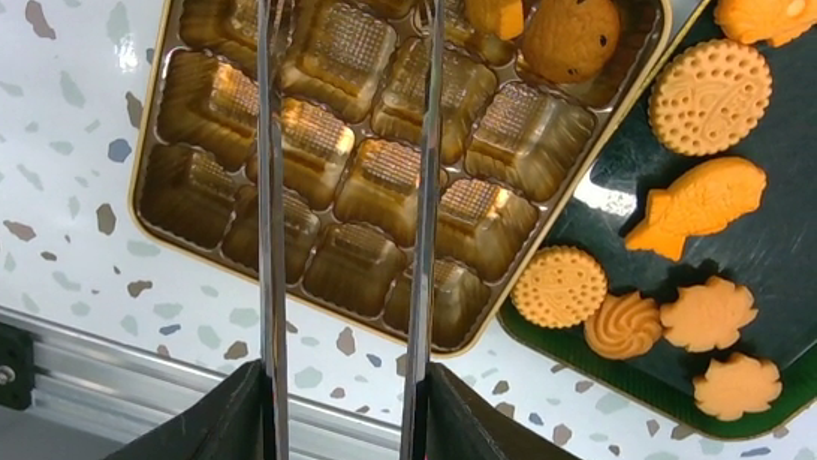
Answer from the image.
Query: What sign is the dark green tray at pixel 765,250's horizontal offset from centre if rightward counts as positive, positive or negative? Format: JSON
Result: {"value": "positive"}
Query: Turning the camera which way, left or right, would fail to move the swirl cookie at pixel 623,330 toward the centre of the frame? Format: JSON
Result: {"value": "left"}
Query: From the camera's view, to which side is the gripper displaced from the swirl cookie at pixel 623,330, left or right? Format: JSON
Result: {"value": "left"}
